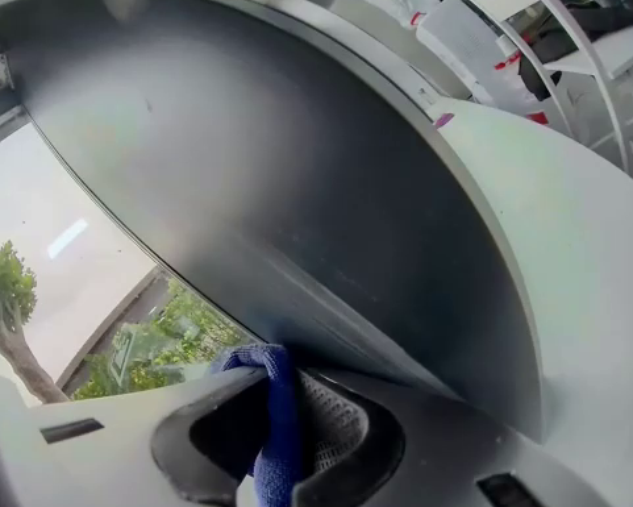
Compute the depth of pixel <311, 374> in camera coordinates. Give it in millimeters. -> 87mm.
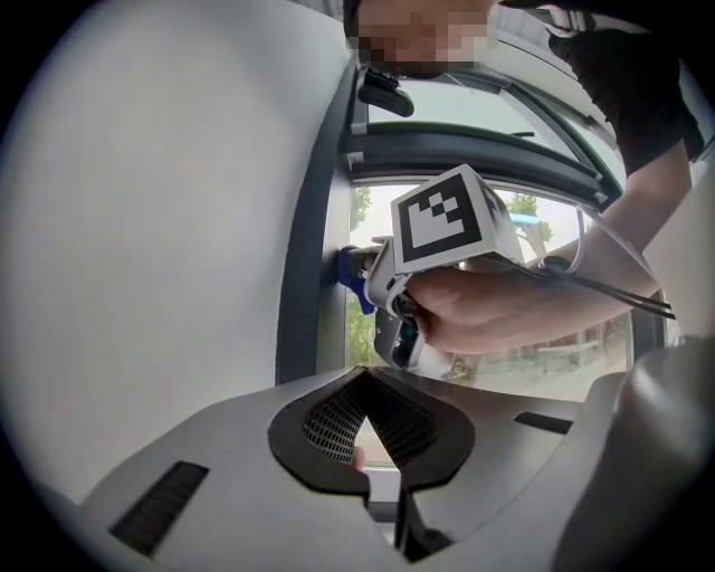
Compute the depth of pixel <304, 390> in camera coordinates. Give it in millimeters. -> 73mm.
